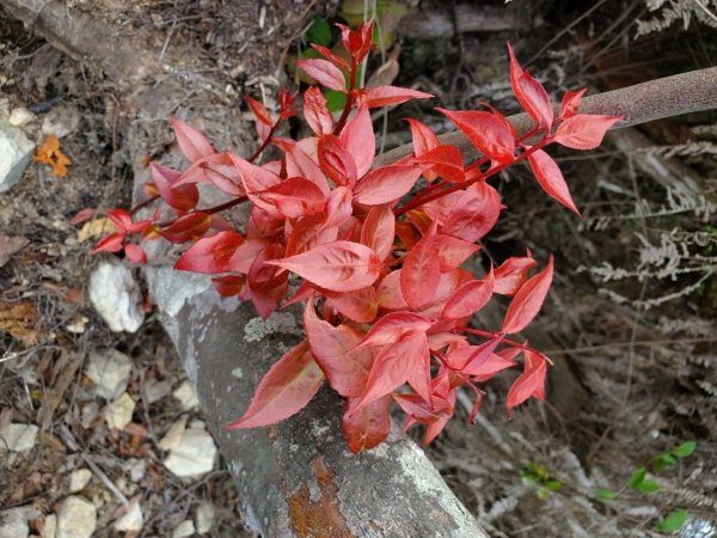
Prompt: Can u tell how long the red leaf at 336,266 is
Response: around 5.4 cm

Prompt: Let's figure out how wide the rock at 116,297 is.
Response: around 3.8 cm

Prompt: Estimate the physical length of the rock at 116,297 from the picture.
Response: around 5.7 cm

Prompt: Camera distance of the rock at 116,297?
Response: around 74.5 cm

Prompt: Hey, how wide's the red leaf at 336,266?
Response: around 2.3 cm

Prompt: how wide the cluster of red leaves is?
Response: around 23.1 cm

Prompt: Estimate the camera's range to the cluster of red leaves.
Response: around 50.4 cm

